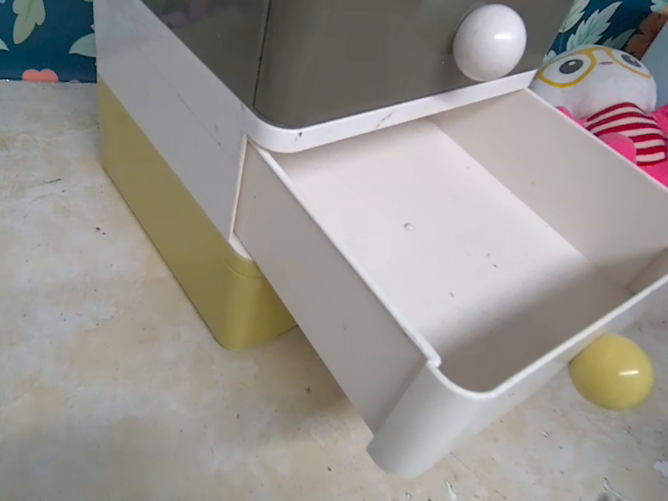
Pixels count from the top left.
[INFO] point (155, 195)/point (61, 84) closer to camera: point (155, 195)
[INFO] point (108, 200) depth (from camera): 0.356 meters
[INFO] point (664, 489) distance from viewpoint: 0.325 meters
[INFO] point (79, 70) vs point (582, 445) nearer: point (582, 445)
